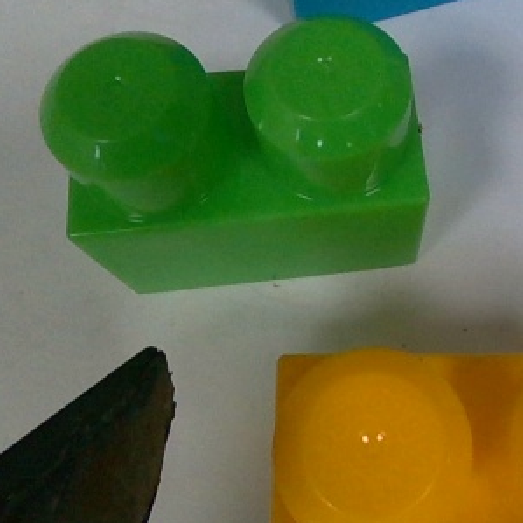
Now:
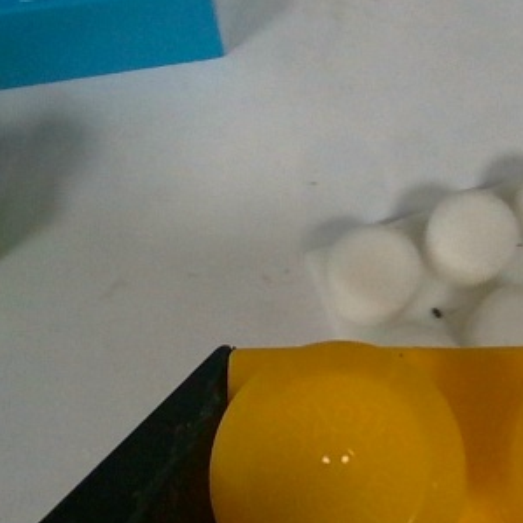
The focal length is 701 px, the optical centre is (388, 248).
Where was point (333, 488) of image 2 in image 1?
moved
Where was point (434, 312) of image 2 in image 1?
out of view
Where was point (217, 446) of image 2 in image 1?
on the gripper
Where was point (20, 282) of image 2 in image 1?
[480, 258]
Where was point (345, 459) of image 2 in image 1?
moved
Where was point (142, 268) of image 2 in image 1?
out of view
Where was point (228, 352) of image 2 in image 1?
on the gripper
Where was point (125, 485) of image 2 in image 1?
on the gripper
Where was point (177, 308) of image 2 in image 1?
out of view
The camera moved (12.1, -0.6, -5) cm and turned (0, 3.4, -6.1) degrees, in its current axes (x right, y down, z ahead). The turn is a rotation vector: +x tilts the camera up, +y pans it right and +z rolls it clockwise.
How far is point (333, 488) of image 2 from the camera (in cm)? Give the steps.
Same point in image 1: it moved, so can't triangulate
Depth ≈ 7.1 cm
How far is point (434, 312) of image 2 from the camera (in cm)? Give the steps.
Same point in image 1: out of view, so can't triangulate
Depth ≈ 21.4 cm
